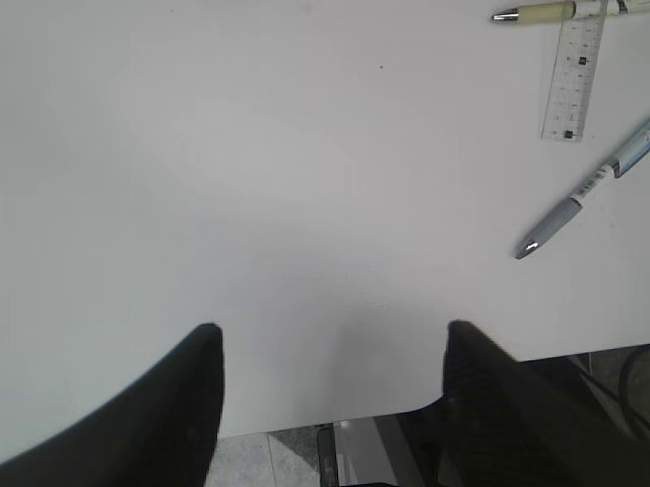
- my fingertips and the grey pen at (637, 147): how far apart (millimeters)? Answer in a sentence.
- The grey pen at (637, 147) lies roughly 327 millimeters from the fingertips.
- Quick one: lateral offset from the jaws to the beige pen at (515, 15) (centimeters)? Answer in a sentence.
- The lateral offset of the beige pen at (515, 15) from the gripper fingertips is 12.5 centimeters to the right.
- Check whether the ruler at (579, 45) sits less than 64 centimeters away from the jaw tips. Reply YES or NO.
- YES
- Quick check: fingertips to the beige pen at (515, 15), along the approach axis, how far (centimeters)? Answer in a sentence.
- To be level with the beige pen at (515, 15), the gripper must still advance 27.0 centimeters.
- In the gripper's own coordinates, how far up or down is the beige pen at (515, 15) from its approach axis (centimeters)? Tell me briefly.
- Move the gripper 8.4 centimeters up.
